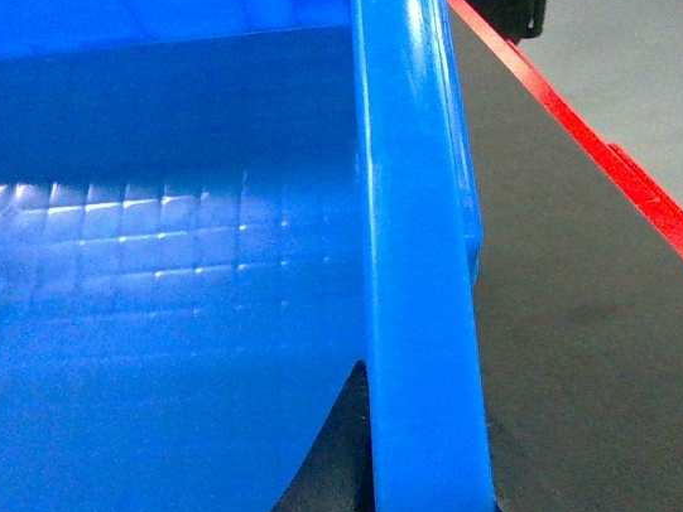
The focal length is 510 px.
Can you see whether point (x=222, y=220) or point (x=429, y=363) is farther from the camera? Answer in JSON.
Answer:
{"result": "point (x=222, y=220)"}
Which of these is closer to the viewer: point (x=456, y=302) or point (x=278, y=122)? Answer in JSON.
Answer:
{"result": "point (x=456, y=302)"}
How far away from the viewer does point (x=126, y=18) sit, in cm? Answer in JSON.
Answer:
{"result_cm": 25.3}
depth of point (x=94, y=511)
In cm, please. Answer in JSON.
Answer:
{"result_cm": 21.5}
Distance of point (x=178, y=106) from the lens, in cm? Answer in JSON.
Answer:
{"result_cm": 27.0}
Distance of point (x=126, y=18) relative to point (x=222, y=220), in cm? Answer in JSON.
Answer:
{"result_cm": 11.0}
